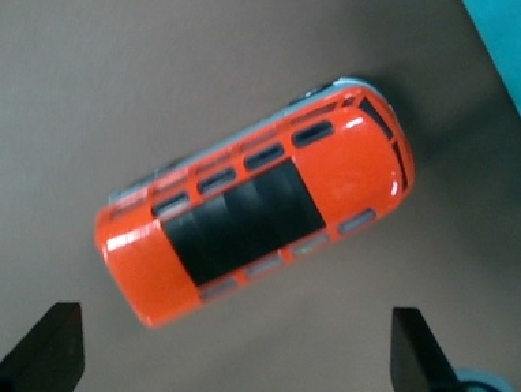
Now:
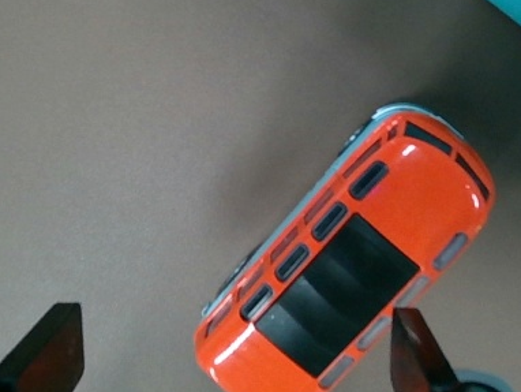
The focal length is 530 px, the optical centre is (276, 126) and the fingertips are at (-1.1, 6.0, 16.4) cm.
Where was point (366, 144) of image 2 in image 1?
[321, 102]
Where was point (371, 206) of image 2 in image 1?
[305, 157]
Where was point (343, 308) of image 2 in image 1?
[246, 235]
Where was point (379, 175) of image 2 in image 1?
[323, 133]
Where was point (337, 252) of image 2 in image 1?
[261, 185]
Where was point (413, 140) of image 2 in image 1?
[364, 114]
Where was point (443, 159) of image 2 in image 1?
[383, 141]
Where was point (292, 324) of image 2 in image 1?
[196, 234]
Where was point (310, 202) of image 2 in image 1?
[252, 134]
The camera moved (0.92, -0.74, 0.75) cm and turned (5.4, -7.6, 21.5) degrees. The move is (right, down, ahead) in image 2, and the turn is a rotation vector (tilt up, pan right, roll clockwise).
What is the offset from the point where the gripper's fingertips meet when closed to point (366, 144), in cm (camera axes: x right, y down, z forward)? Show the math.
Same point in image 1: (321, 102)
Lens distortion: small
Corrected for the turn = (321, 102) rotated by (-5.4, 7.6, -21.5) degrees = (388, 123)
Parallax in x = 388 - 366 = 22 px
Pixels from centre = 388 - 276 = 112 px
Depth = (focal length · move right - pixels from centre · move ahead) / parallax = (530 · 0.92 - 112 · 0.75) / 22 = (487.6 - 84) / 22 = 403.6 / 22 = 18.3 cm
Right of the camera = (x - centre x) · depth / focal length = (366 - 276) · 18.3 / 530 = 3.1 cm
Down from the camera = (y - centre y) · depth / focal length = (144 - 126) · 18.3 / 530 = 0.6 cm
From the fingertips = (right, down, depth) - fingertips = (3.1, 0.6, 18.3) - (-1.1, 6.0, 16.4) = (4.2, -5.4, 1.9) cm
Would the fingertips close on that exact spot? no
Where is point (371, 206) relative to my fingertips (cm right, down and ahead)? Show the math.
Same point in image 1: (305, 157)
Lens distortion: small
Corrected for the turn = (305, 157) rotated by (-5.4, 7.6, -21.5) degrees = (395, 181)
Parallax in y = 181 - 206 = -25 px
Pixels from centre = 181 - 126 = 55 px
Depth = (focal length · move down - pixels from centre · move ahead) / parallax = (530 · (-0.74) - 55 · 0.75) / (-25) = (-392.2 - 41.25) / (-25) = -433.45 / (-25) = 17.3 cm
Right of the camera = (x - centre x) · depth / focal length = (371 - 276) · 17.3 / 530 = 3.1 cm
Down from the camera = (y - centre y) · depth / focal length = (206 - 126) · 17.3 / 530 = 2.6 cm
From the fingertips = (right, down, depth) - fingertips = (3.1, 2.6, 17.3) - (-1.1, 6.0, 16.4) = (4.2, -3.4, 0.9) cm
Would the fingertips close on that exact spot? no
